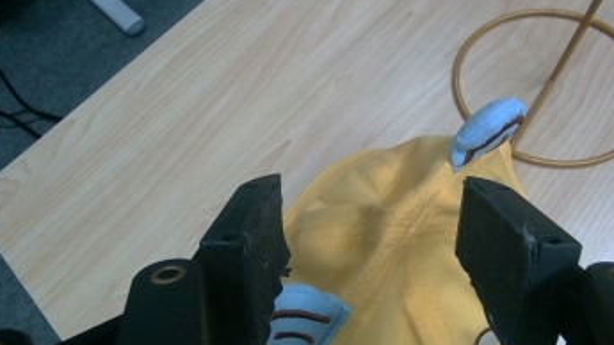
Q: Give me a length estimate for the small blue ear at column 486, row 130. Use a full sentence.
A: Measured along its longest side, the small blue ear at column 486, row 130 is about 4 cm.
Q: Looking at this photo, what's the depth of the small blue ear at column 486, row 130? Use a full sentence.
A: In camera coordinates, the small blue ear at column 486, row 130 has a depth of 16 cm.
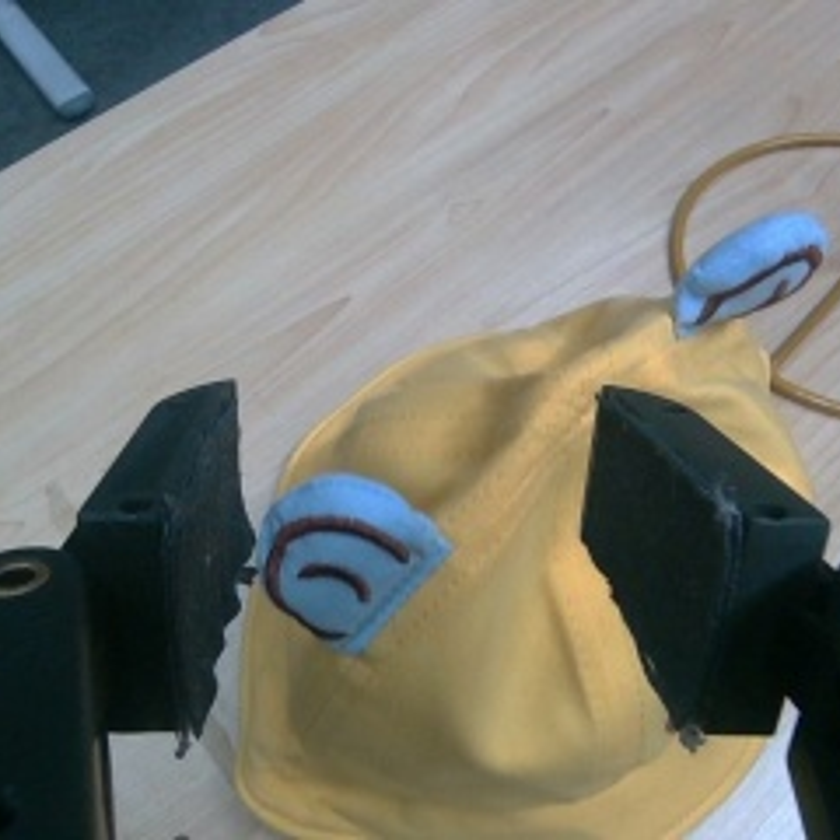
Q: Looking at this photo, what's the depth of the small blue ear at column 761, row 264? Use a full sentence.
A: In camera coordinates, the small blue ear at column 761, row 264 has a depth of 17 cm.
